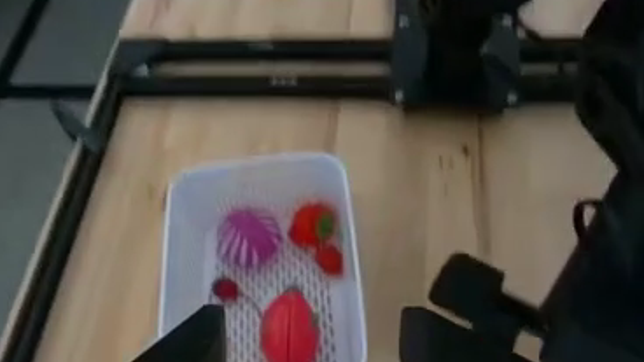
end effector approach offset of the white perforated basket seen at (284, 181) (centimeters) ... 39.5
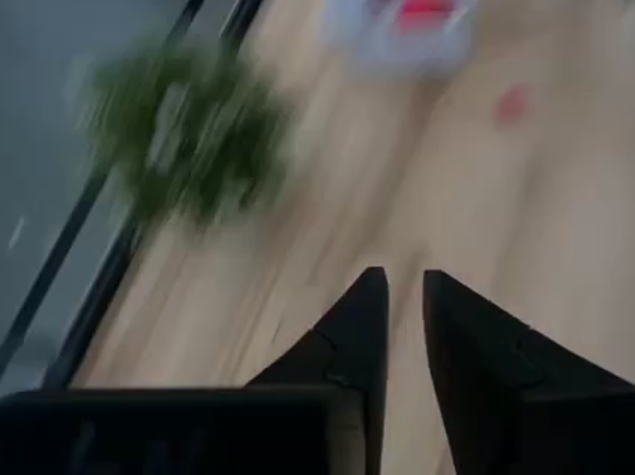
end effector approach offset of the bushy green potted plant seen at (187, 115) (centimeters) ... 26.5
